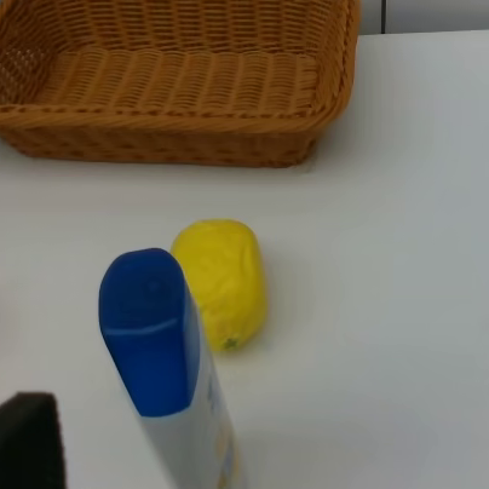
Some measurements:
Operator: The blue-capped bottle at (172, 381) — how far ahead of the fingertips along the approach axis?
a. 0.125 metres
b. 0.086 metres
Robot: a
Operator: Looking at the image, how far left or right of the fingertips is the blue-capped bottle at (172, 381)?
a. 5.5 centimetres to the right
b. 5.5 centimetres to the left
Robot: b
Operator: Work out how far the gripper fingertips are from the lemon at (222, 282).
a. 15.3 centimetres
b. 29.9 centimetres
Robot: b
